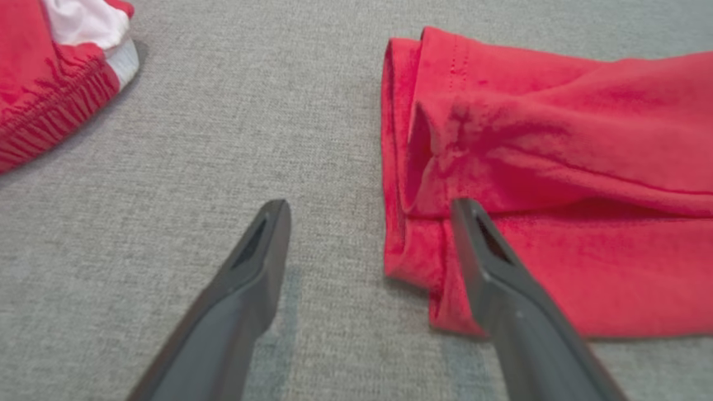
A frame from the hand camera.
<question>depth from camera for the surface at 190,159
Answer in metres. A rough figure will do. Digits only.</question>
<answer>0.15</answer>
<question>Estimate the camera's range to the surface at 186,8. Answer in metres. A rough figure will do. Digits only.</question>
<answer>0.21</answer>
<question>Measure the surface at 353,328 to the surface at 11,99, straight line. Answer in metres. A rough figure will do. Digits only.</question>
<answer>0.13</answer>
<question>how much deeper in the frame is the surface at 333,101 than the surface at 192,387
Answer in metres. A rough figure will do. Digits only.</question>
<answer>0.10</answer>
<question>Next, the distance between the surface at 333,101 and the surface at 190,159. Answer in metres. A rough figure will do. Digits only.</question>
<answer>0.06</answer>
